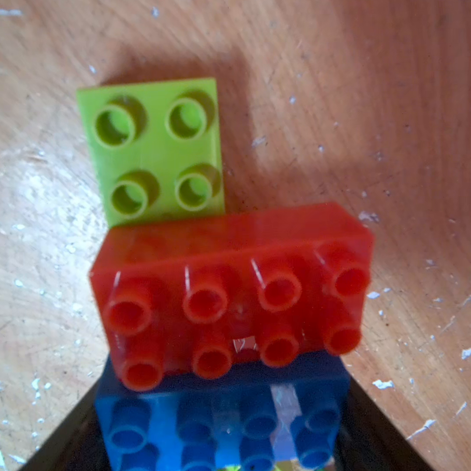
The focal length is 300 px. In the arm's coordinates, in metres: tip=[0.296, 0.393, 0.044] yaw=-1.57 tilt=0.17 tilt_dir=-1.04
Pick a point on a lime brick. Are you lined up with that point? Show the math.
Lime brick: pixel (152, 125)
Going straight down, the gripper lands at: (228, 382)
Gap right in the image ≈ -0.019 m
Gap up in the image ≈ 0.074 m
Image right, in the arm's axes = (cos(yaw), sin(yaw)) = (cos(-1.57), sin(-1.57)) = (0.001, -1.000)
Image up, in the arm's axes = (-sin(yaw), cos(yaw)) = (1.000, 0.001)
Move = gap right × image right + gap up × image up = -0.019 × (0.001, -1.000) + 0.074 × (1.000, 0.001) = (0.074, 0.019) m
Target = tip + move = (0.296, 0.393) + (0.074, 0.019) = (0.370, 0.412) m
Length of the move = √(0.074² + 0.019²) = 0.076 m
Lined up (within 0.02 m)? 0.076 ≥ 0.02, so no
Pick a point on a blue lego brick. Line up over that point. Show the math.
Blue lego brick: pixel (280, 411)
Going straight down, the gripper lands at: (228, 382)
Gap right in the image ≈ 0.011 m
Gap up in the image ≈ 0.010 m (measured in the arm's xy plane; from this camera angle, the point appears below the landing spot)
Image right, in the arm's axes = (cos(yaw), sin(yaw)) = (cos(-1.57), sin(-1.57)) = (0.001, -1.000)
Image up, in the arm's axes = (-sin(yaw), cos(yaw)) = (1.000, 0.001)
Move = gap right × image right + gap up × image up = 0.011 × (0.001, -1.000) + 0.010 × (1.000, 0.001) = (0.010, -0.011) m
Target = tip + move = (0.296, 0.393) + (0.010, -0.011) = (0.306, 0.382) m
Length of the move = √(0.010² + (-0.011)²) = 0.015 m
Already lined up (within 0.02 m)? 0.015 < 0.02, so yes
